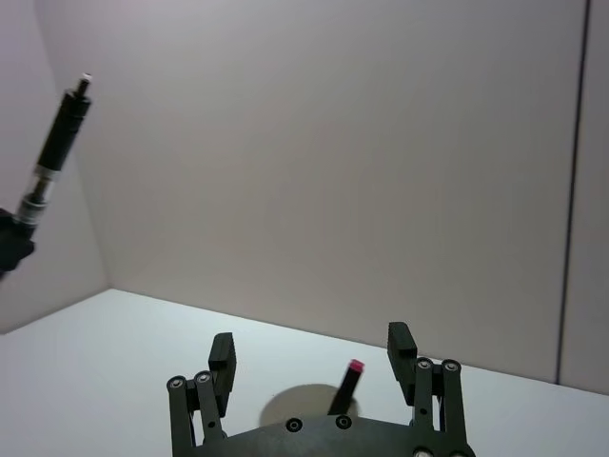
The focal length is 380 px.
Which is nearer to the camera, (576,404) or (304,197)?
(576,404)

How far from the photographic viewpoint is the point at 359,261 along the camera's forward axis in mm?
569

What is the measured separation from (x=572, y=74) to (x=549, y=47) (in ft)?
0.118

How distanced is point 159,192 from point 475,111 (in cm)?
61.1

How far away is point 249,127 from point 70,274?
1.975ft

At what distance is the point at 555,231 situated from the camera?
41.7 cm

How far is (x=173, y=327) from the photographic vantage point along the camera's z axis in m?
0.739

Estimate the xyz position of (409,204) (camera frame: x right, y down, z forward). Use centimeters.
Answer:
(14.2, -3.3, 50.1)

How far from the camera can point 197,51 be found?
619 mm

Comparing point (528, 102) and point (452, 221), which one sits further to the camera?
point (452, 221)

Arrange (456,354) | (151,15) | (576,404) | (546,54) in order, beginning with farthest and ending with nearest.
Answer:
(151,15) → (456,354) → (576,404) → (546,54)

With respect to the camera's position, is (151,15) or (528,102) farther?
(151,15)

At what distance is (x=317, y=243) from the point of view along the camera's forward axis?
60.2 centimetres

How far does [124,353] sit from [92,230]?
387 millimetres

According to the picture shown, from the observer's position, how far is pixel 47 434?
0.510m

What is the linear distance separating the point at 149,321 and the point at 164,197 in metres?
0.257

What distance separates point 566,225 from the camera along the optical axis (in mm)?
409

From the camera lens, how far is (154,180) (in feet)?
2.535

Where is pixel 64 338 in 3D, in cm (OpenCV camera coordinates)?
(-48.3, 22.2, 75.1)

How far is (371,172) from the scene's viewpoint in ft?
1.697

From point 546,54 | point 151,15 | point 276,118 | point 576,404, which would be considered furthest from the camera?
point 151,15

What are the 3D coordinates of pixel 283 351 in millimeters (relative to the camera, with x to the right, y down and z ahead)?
(-33, 202, 616)

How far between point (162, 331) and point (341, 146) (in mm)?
498
